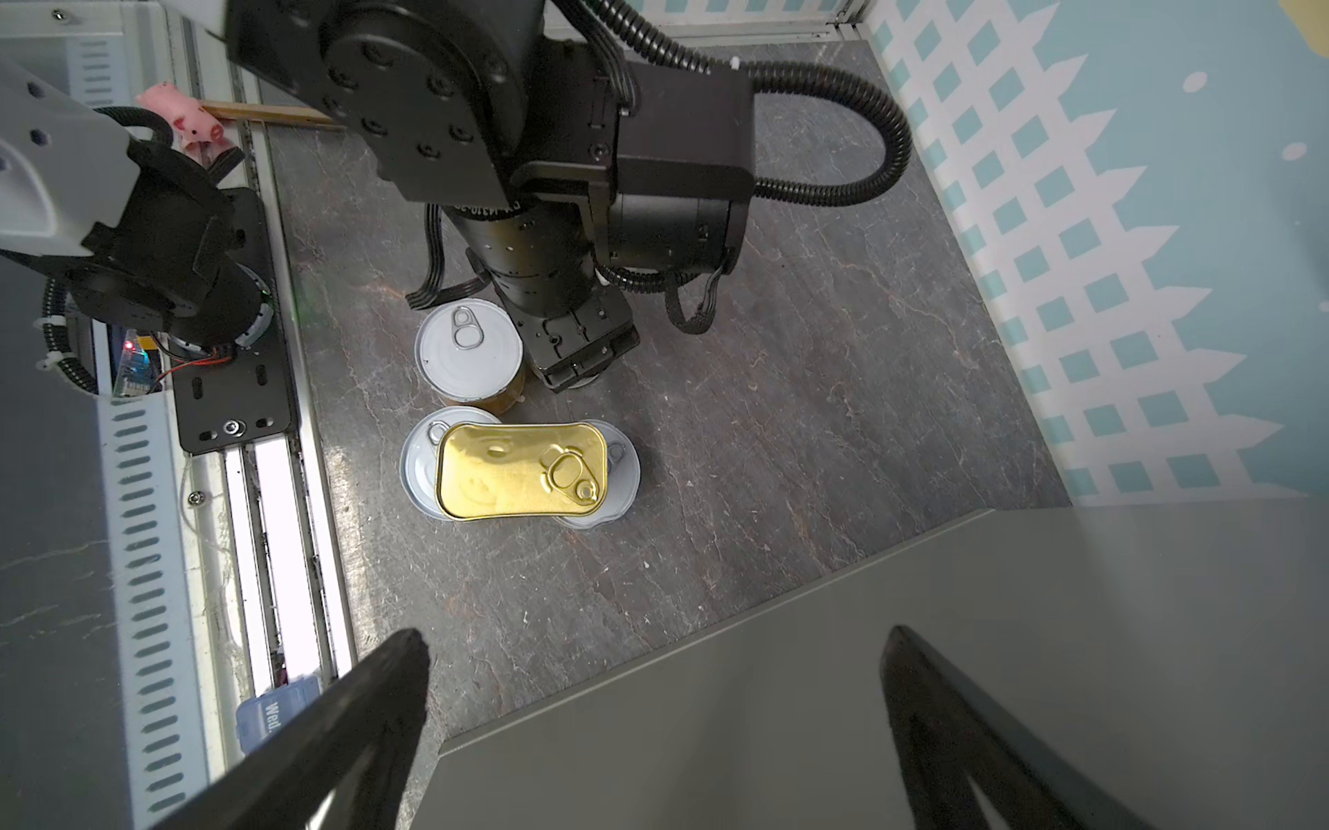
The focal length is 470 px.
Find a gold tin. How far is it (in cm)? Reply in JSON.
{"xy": [537, 468], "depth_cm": 28.7}
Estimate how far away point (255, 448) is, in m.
0.351
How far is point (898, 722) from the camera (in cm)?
9.0
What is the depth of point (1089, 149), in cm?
47.2
